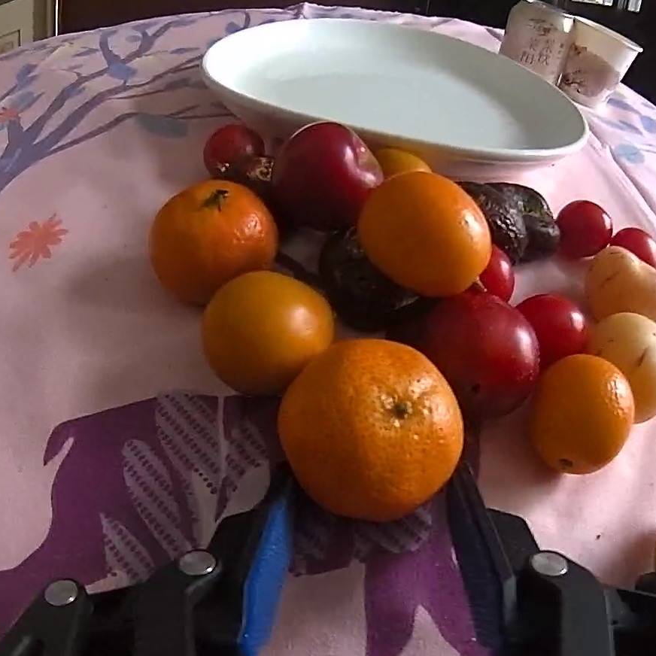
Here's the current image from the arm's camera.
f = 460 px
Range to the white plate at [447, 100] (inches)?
I'd estimate 11.8 in.
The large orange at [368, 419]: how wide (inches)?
Around 1.7 in across.
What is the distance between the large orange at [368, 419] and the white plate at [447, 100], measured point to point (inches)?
My estimate is 11.6 in.
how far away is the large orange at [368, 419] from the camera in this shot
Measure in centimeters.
About 10.1 cm.
